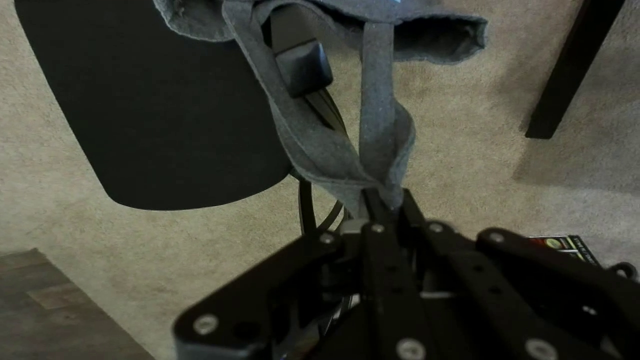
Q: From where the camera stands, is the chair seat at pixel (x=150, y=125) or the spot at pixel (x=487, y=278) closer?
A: spot at pixel (x=487, y=278)
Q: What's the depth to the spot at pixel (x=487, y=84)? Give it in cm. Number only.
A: 108.6
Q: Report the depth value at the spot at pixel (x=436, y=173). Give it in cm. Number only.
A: 128.0
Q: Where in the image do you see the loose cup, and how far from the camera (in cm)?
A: Loose cup not found
